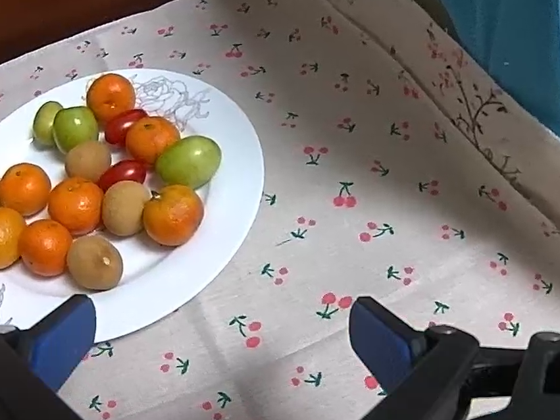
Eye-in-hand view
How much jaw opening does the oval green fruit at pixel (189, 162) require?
0.034 meters.
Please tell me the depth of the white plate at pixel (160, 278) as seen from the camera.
0.236 meters.
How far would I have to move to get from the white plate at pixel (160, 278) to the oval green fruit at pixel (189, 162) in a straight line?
0.064 meters.
